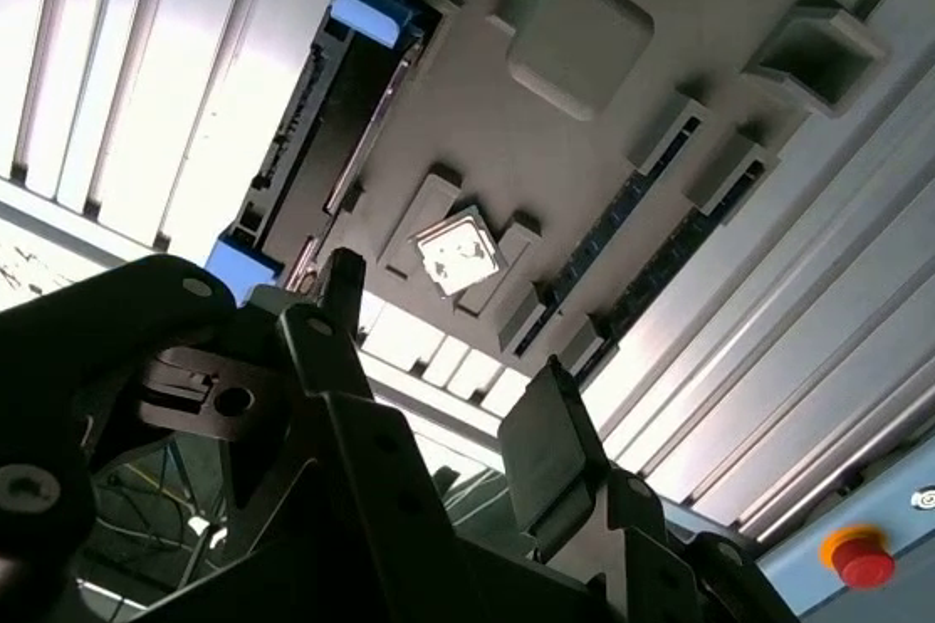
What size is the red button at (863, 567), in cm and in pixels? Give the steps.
Actual size ≈ 2.9 cm
Edge pixels: (863, 538), (863, 588)
Apparent size = 588 - 538 = 50 px
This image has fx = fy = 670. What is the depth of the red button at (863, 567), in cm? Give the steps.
Depth = focal length × actual size / apparent size = 670 × 2.9 / 50 = 38.9 cm
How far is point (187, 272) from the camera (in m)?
0.10
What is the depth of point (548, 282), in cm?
34.9
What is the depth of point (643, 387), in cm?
38.8
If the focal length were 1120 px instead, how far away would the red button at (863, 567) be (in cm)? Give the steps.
Depth = focal length × actual size / apparent size = 1120 × 2.9 / 50 = 65.0 cm
